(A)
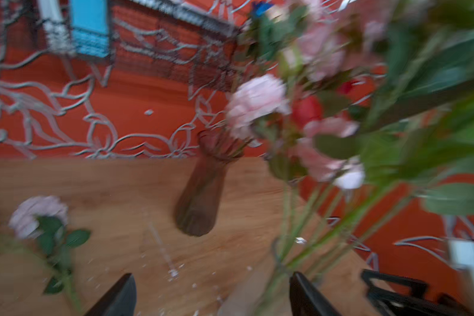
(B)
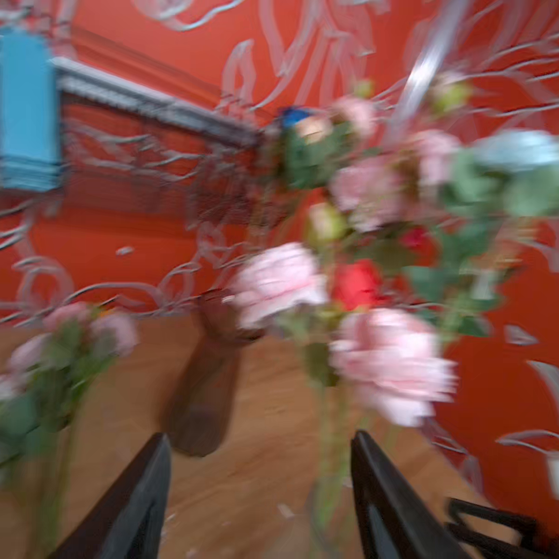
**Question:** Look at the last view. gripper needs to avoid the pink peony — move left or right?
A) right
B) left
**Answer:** B

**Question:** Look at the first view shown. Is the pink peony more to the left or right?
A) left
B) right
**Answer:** A

